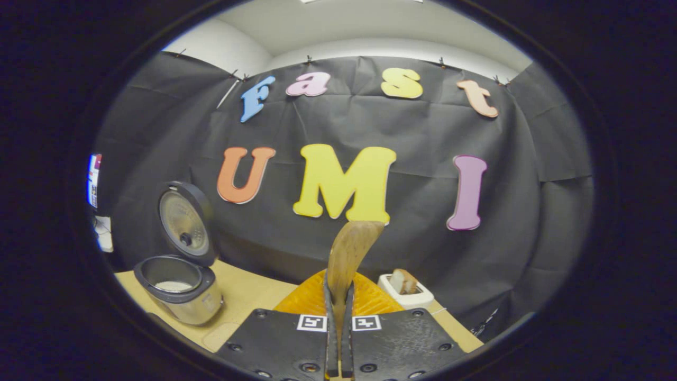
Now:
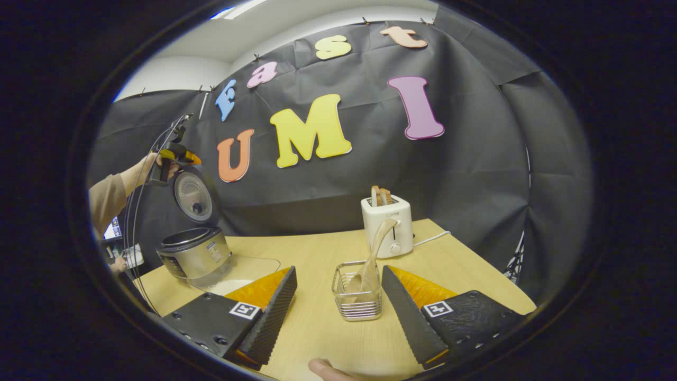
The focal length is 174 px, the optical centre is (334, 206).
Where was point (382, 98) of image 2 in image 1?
[438, 174]
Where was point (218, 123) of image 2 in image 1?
[236, 122]
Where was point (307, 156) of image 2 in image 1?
[333, 214]
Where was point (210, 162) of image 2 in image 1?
[212, 165]
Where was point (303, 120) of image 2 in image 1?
[344, 169]
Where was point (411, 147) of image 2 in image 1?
[445, 234]
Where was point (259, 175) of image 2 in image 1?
[266, 210]
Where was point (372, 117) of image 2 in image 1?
[421, 193]
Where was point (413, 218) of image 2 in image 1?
hidden
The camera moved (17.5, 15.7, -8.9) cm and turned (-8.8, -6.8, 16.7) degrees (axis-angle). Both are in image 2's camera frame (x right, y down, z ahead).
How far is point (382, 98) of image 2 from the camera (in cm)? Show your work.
Same point in image 1: (438, 174)
Lens distortion: too large to triangulate
Estimated depth ≈ 53.4 cm
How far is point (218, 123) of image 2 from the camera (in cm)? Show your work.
Same point in image 1: (236, 122)
Lens distortion: too large to triangulate
Estimated depth ≈ 86.2 cm
